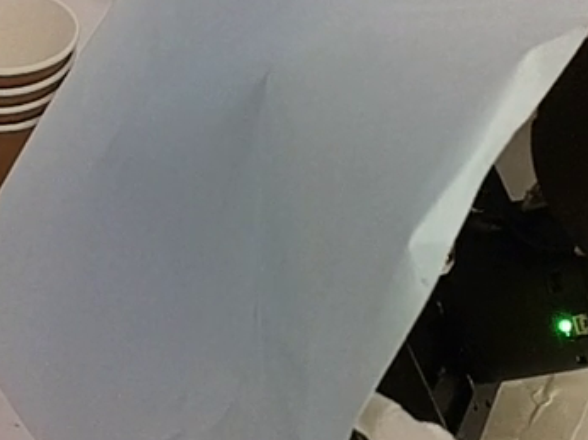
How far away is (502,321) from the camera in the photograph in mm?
160

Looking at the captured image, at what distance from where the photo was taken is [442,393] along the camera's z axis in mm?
161

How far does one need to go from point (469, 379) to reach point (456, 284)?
0.032 m

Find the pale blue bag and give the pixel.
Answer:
(240, 214)

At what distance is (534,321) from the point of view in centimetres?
15.3

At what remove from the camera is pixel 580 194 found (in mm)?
91

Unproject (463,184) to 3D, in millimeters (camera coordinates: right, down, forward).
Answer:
(27, -6, 89)

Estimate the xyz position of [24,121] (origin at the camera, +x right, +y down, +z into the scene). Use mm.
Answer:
(-152, -54, 300)

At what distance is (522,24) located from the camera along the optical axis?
9.2 cm

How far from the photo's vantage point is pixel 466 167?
0.089m

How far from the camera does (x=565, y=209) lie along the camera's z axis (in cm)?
9.2

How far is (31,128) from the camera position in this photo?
0.305 metres
